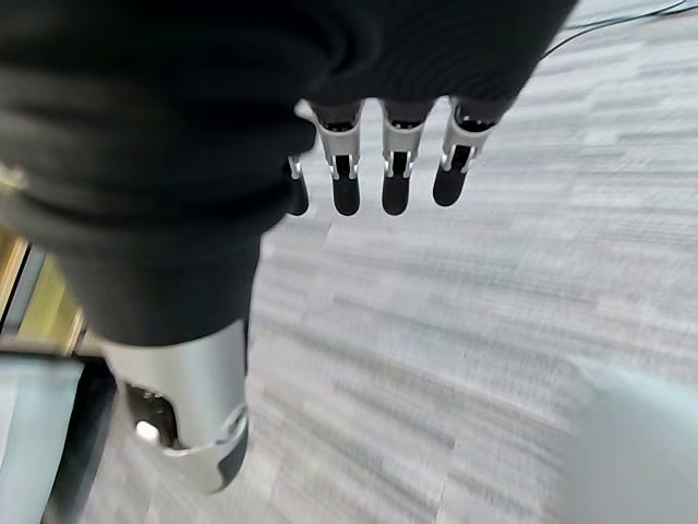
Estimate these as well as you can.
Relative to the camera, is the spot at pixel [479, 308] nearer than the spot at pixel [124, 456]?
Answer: yes
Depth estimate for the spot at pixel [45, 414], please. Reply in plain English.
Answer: 1.062 m from the camera.
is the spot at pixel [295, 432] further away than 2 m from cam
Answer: no
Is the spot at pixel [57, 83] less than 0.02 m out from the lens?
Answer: no
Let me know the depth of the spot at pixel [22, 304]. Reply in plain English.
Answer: The depth is 0.881 m.
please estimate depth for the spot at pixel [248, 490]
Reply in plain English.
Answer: Looks like 0.765 m.
